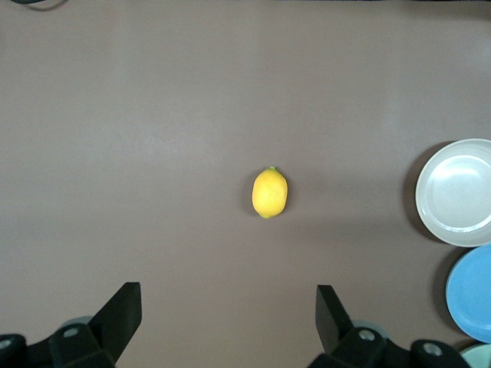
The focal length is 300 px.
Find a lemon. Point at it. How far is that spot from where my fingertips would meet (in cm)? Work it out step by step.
Where the fingertips would meet: pixel (229, 299), depth ≈ 16.4 cm
Lemon: pixel (270, 194), depth ≈ 51.4 cm
Ahead = object depth - fingertip depth = 51.4 - 16.4 = 35.0 cm
Right of the fingertips ≈ 4.9 cm
Down from the fingertips ≈ -5.0 cm
Total distance = sqrt(ahead^2 + right^2 + down^2) = sqrt(35.0^2 + 4.9^2 + (-5.0)^2) = 35.7 cm
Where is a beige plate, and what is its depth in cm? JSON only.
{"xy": [458, 192], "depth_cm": 54.4}
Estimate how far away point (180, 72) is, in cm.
55.9
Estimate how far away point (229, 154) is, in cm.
56.8
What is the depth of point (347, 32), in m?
0.543
